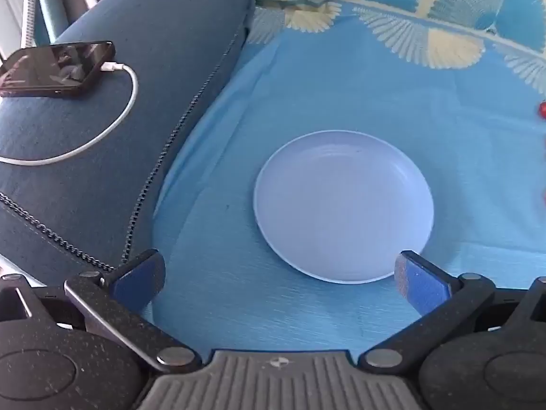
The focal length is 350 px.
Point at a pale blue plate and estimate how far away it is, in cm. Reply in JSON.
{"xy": [340, 201], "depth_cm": 39.2}
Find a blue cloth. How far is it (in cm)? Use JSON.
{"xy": [470, 127], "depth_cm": 46.5}
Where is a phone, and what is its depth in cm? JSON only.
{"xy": [66, 69], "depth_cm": 29.2}
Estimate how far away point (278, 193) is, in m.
0.392
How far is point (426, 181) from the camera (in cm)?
41.4
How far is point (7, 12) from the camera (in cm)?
72.3
